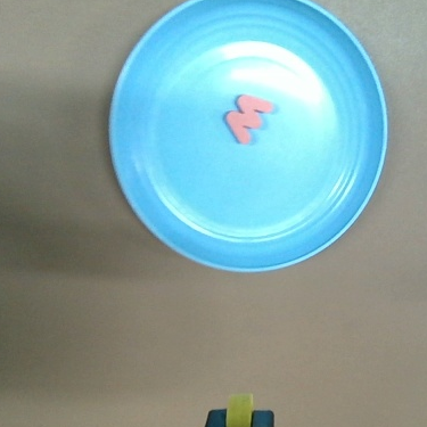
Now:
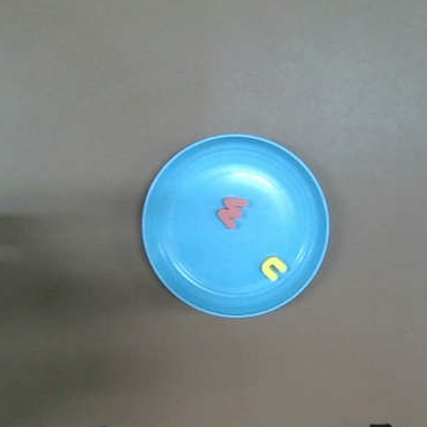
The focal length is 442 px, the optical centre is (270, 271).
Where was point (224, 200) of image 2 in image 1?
[239, 99]
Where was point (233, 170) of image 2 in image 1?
[258, 53]
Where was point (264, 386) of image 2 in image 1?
[257, 358]
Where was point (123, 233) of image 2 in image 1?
[80, 131]
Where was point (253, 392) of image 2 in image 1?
[242, 363]
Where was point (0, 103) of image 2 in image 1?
out of view
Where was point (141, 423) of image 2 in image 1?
[92, 390]
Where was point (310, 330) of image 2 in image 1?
[326, 294]
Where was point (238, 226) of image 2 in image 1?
[254, 140]
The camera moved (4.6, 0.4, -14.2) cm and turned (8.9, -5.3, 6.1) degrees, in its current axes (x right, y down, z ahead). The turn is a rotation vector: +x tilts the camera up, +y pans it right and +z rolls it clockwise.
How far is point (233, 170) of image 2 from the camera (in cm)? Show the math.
Match in image 1: (258, 53)
Lens distortion: small
Without the rotation = (258, 53) rotated by (-8.9, 5.3, -6.1) degrees = (280, 133)
Parallax in x = 280 - 233 = 47 px
Pixels from centre = 280 - 270 = 10 px
Depth = (focal length · move right - pixels from centre · move ahead) / parallax = (442 · 4.6 - 10 · (-14.2)) / 47 = (2033.2 - (-142)) / 47 = 2175.2 / 47 = 46.3 cm
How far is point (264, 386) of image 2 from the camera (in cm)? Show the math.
Match in image 1: (257, 358)
Lens distortion: small
Without the rotation = (257, 358) rotated by (-8.9, 5.3, -6.1) degrees = (312, 431)
Parallax in x = 312 - 264 = 48 px
Pixels from centre = 312 - 270 = 42 px
Depth = (focal length · move right - pixels from centre · move ahead) / parallax = (442 · 4.6 - 42 · (-14.2)) / 48 = (2033.2 - (-596.4)) / 48 = 2629.6 / 48 = 54.8 cm
